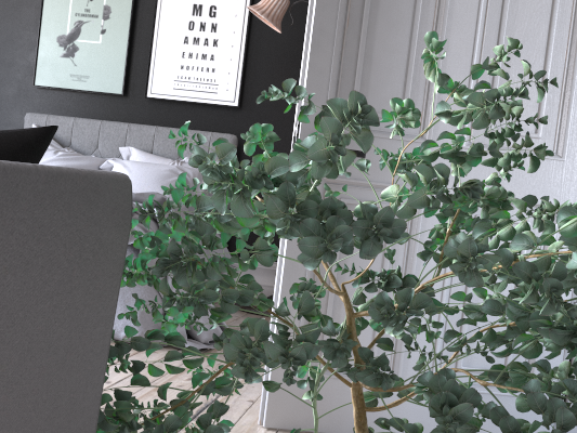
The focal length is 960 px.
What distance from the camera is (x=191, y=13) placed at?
7775mm

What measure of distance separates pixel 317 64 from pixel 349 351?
193cm

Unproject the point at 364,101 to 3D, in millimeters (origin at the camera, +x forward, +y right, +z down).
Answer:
(1116, 87, -133)

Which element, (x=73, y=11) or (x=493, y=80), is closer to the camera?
(x=493, y=80)

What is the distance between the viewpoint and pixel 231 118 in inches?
306

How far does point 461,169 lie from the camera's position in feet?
5.91

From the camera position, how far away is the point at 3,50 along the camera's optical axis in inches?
317

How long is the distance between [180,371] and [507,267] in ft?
1.84

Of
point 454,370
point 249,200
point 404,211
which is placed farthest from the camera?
point 454,370

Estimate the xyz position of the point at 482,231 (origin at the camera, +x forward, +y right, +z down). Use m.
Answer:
(1.43, 0.29, 0.02)

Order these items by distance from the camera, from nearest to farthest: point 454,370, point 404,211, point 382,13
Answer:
point 404,211 → point 454,370 → point 382,13

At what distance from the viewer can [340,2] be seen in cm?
333

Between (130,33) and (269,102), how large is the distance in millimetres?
1273

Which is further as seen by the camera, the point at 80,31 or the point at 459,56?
the point at 80,31

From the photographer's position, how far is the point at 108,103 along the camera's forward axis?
7.92 meters

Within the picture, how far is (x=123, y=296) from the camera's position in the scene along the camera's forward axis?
15.9ft

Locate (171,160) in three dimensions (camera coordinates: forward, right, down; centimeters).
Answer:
(751, -92, -44)

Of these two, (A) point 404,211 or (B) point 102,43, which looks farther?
(B) point 102,43

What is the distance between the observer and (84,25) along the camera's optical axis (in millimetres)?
7900

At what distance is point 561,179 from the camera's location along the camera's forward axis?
3.45m

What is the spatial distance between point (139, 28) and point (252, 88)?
3.52 ft

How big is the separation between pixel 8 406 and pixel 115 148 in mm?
6681

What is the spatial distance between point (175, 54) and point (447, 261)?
6300 millimetres
